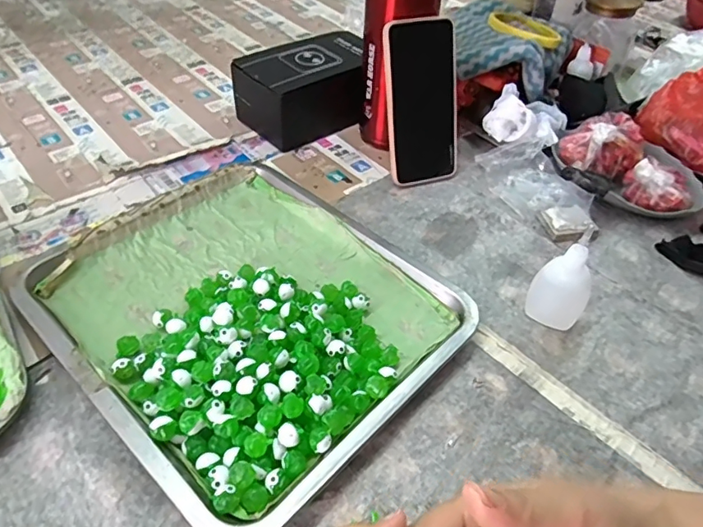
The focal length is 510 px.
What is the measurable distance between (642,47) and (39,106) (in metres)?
0.919

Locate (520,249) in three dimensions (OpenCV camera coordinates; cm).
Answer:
(16.5, -1.4, 49.3)

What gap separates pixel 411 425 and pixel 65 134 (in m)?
0.519

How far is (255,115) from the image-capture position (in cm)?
60.5

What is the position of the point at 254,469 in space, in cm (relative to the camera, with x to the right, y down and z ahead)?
(-6.0, 12.8, 31.4)

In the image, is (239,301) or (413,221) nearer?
(239,301)

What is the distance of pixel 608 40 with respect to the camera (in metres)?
0.655

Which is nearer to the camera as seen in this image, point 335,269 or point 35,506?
point 35,506

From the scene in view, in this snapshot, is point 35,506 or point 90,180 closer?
point 35,506

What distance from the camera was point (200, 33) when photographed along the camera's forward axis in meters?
0.810

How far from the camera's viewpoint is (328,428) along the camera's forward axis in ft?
1.091

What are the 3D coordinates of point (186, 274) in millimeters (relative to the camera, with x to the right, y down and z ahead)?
(-145, 10, 453)

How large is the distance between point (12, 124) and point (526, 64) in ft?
1.991

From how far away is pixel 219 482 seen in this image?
307 millimetres

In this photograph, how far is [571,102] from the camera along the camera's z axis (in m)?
0.617

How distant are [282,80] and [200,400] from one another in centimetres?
37.5

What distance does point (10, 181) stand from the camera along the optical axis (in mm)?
537

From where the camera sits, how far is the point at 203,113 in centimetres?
65.2

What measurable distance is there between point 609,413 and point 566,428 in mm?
39

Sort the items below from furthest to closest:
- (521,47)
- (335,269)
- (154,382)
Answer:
(521,47), (335,269), (154,382)

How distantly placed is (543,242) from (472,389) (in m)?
0.194

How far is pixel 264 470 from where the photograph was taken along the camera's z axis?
1.046 feet

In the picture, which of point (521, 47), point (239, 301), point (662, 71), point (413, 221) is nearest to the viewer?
point (239, 301)
